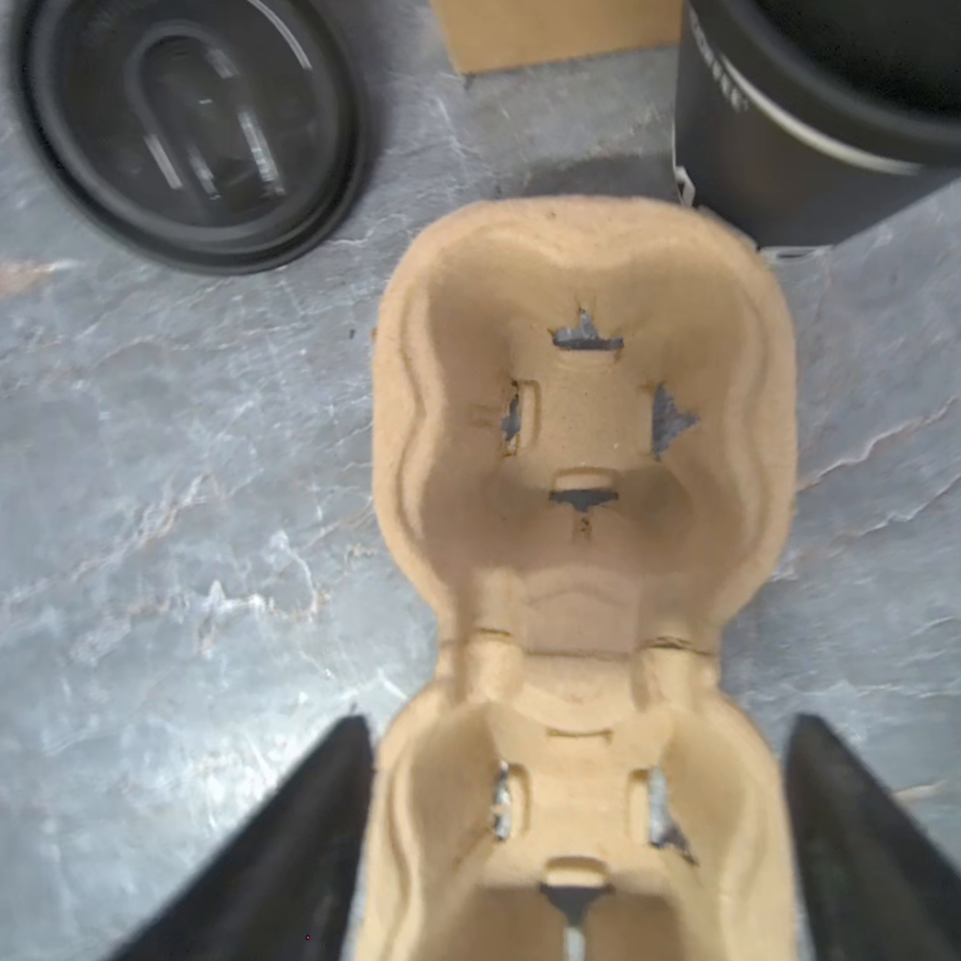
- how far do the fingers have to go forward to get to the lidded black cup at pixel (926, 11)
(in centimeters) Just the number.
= 3.6
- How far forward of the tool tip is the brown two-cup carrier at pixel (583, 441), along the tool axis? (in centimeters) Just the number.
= 11.1
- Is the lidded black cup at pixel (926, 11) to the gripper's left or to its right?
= right
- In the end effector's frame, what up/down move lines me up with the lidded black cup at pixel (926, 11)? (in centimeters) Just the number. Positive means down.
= -9.5
